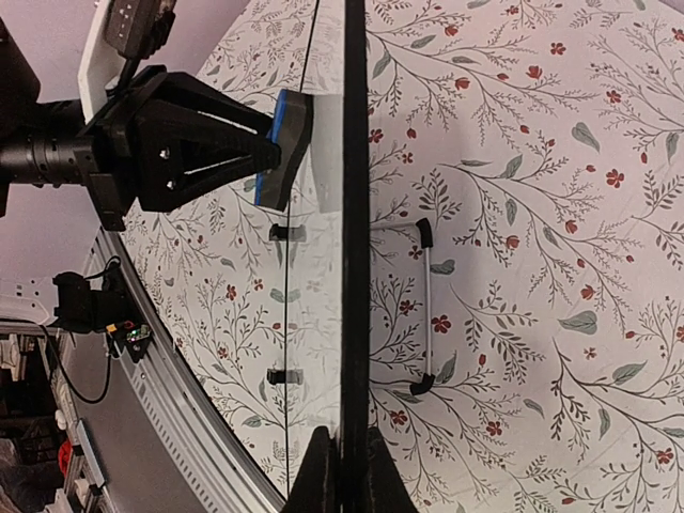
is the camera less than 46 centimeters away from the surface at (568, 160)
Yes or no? yes
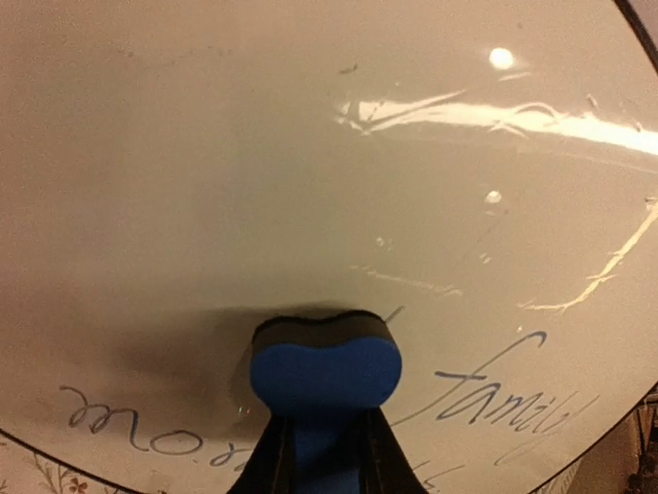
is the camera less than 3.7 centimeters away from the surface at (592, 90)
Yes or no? no
